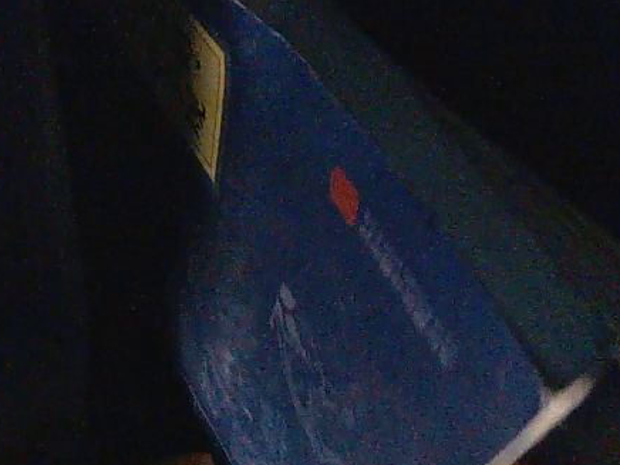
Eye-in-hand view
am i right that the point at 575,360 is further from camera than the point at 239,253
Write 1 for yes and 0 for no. 0
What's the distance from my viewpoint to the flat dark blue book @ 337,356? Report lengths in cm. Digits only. 9.7
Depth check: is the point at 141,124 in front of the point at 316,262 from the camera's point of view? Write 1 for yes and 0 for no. 0
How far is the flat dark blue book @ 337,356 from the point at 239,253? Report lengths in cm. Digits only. 3.0
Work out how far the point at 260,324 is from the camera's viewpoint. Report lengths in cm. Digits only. 11.2
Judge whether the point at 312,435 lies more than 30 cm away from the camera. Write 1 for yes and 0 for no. 0
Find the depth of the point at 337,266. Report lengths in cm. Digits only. 9.2
